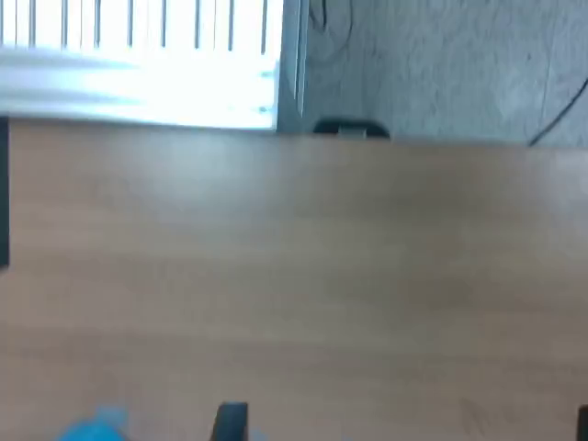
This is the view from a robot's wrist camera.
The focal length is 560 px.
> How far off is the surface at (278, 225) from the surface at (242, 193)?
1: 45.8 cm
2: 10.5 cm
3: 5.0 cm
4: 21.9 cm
3: 5.0 cm
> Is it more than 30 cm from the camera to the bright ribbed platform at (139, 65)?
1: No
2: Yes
2: Yes
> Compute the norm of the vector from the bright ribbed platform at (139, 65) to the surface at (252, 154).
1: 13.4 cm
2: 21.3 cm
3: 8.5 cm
1: 13.4 cm
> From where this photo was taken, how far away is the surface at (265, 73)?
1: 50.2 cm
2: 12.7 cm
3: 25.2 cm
1: 50.2 cm
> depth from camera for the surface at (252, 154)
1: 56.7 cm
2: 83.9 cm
1: 56.7 cm
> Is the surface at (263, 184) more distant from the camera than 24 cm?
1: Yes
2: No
1: Yes
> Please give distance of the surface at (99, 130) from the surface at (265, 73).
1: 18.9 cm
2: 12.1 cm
1: 18.9 cm
